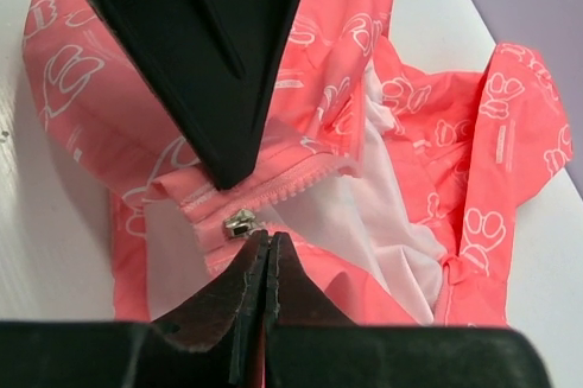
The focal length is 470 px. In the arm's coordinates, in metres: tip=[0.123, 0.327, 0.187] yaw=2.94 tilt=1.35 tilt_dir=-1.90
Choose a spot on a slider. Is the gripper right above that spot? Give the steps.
Slider: at (240, 223)
Where the gripper would land: (141, 322)
Offset right in the picture ≈ -0.003 m
Offset up in the picture ≈ 0.012 m
Picture right, in the arm's axes = (cos(yaw), sin(yaw)) = (cos(2.94), sin(2.94)) = (-0.980, 0.200)
Picture up, in the arm's axes = (-sin(yaw), cos(yaw)) = (-0.200, -0.980)
Move = offset right × picture right + offset up × picture up = -0.003 × (-0.980, 0.200) + 0.012 × (-0.200, -0.980) = (0.001, -0.012) m
New position = tip + move = (0.123, 0.327) + (0.001, -0.012) = (0.124, 0.315) m
Length of the move = √(0.001² + (-0.012)²) = 0.012 m
Lined up (within 0.02 m)? 0.012 < 0.02, so yes
